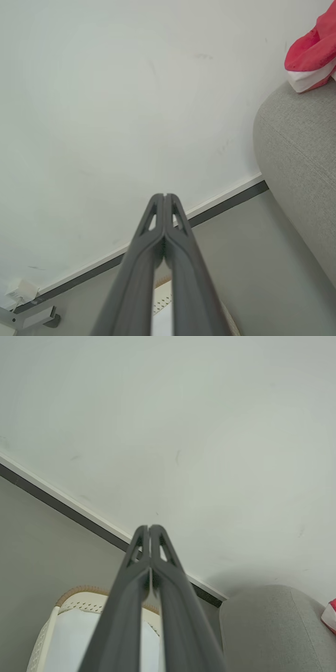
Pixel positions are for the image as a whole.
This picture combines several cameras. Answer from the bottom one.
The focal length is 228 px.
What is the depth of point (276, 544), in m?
0.72
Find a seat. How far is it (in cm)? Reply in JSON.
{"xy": [266, 625], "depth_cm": 58.7}
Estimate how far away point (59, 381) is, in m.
0.52
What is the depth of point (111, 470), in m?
0.63
